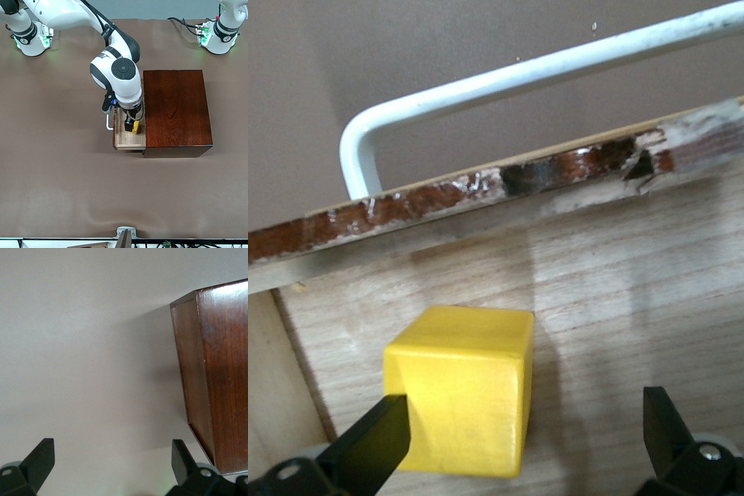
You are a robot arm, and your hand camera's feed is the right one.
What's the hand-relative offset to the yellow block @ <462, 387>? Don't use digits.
left twenty-one millimetres, up fourteen millimetres, back twenty-two millimetres
